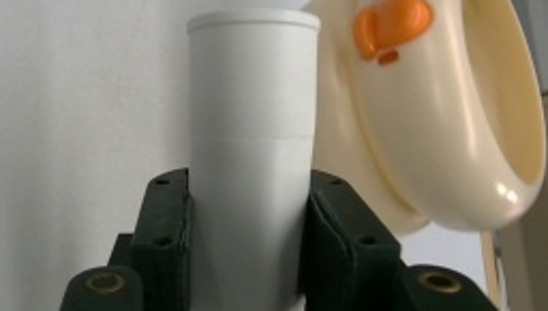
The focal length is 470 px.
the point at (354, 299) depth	7.5 cm.
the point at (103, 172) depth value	15.4 cm.
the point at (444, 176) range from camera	14.5 cm.
